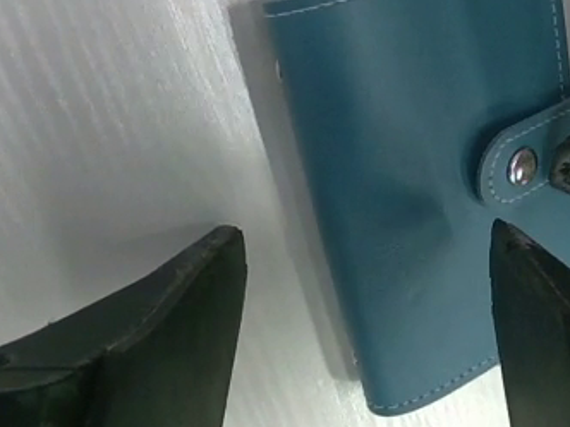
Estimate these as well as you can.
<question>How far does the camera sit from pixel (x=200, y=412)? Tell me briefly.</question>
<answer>The camera is 11.6 centimeters from pixel (x=200, y=412).</answer>
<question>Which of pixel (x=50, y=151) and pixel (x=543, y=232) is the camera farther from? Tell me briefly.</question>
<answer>Pixel (x=543, y=232) is the more distant one.</answer>
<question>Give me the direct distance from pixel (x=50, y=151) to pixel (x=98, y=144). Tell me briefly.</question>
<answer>Just about 0.9 centimeters.</answer>
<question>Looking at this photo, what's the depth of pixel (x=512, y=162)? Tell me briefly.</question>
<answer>Roughly 15.6 centimeters.</answer>
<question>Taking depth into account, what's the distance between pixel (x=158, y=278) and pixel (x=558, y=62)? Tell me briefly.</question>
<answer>~11.1 centimeters</answer>
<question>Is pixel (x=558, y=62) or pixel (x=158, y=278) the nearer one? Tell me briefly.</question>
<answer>It's pixel (x=158, y=278).</answer>
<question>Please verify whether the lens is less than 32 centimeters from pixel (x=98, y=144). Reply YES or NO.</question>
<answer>YES</answer>
